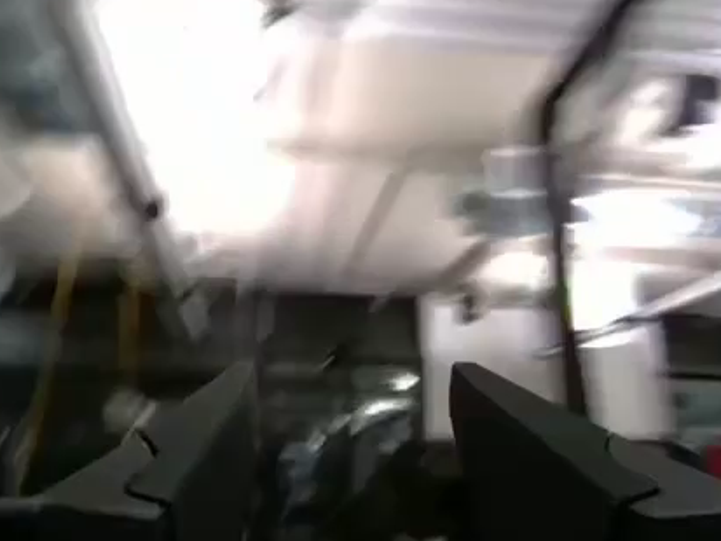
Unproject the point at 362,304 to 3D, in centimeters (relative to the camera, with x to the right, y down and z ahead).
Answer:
(-0.1, 26.5, 439.4)

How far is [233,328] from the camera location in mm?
4154

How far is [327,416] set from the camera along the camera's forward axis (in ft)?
13.128

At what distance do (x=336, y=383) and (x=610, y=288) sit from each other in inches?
74.89

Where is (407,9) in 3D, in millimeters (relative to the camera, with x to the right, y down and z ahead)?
(119, -690, 1537)

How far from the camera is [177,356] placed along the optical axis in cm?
404.8

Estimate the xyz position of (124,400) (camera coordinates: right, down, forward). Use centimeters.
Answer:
(-171.5, 94.4, 391.7)

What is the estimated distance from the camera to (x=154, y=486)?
5.9 centimetres

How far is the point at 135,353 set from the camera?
13.079 feet

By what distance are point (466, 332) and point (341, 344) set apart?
37.91 inches

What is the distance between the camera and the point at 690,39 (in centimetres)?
145.5

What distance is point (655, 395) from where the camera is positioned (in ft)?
12.907

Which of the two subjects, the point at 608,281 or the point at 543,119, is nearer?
the point at 543,119

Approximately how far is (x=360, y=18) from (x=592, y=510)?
5.441ft

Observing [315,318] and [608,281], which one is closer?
[608,281]

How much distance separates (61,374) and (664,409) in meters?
4.139

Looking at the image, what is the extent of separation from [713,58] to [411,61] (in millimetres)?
806

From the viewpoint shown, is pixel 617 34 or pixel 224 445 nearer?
pixel 224 445

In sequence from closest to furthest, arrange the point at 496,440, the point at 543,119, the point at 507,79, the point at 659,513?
1. the point at 659,513
2. the point at 496,440
3. the point at 543,119
4. the point at 507,79

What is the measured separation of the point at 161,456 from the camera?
0.215 feet

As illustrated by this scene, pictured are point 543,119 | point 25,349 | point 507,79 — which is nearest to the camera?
point 543,119

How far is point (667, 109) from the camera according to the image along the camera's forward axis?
1.793 m

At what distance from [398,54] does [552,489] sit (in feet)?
6.169
